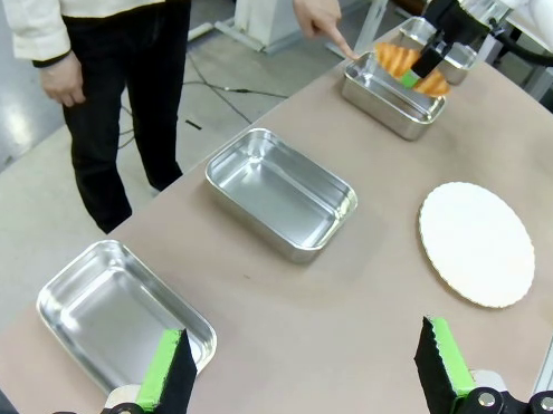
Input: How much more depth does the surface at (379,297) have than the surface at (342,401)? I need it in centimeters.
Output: 8.3 centimeters
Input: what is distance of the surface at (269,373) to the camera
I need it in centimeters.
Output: 43.7 centimeters
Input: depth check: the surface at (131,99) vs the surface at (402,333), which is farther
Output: The surface at (131,99)
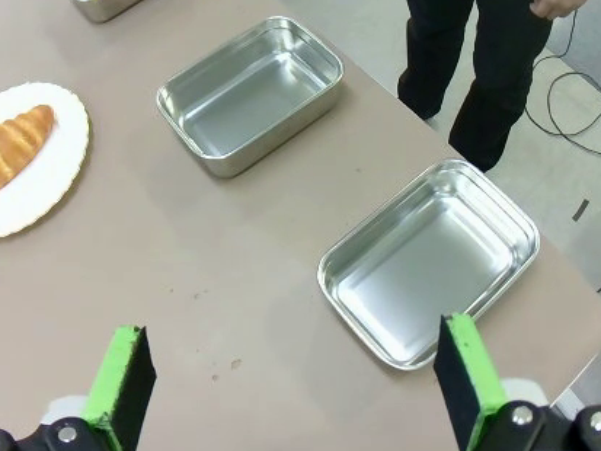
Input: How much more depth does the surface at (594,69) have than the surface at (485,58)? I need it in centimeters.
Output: 61.7 centimeters
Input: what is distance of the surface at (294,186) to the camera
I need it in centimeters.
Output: 54.4 centimeters
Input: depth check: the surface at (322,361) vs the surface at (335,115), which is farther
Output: The surface at (335,115)
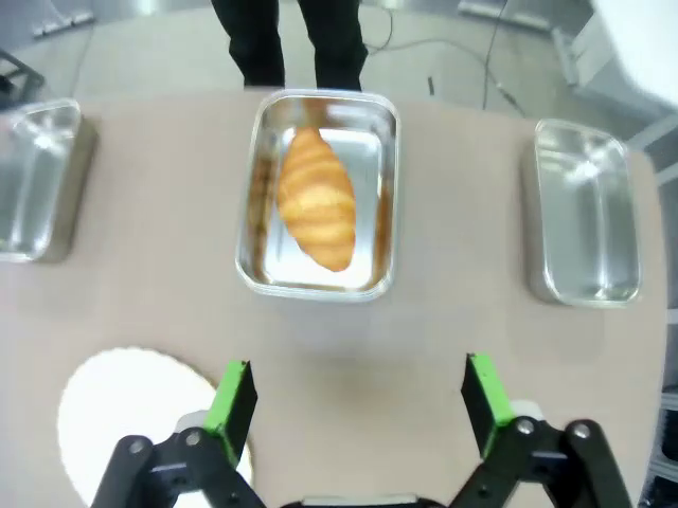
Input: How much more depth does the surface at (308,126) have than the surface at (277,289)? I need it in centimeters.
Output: 6.2 centimeters
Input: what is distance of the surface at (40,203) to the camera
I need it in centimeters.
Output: 35.8 centimeters
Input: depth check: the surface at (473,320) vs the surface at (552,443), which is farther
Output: The surface at (473,320)
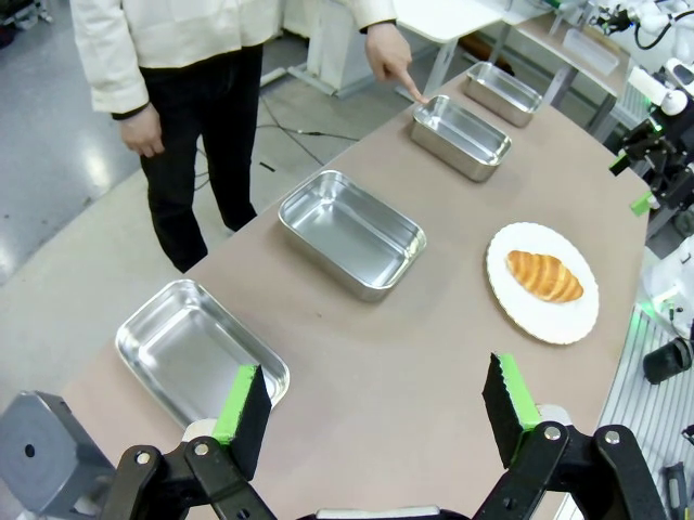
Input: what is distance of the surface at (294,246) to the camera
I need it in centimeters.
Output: 52.8 centimeters
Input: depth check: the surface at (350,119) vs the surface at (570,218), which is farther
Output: The surface at (350,119)
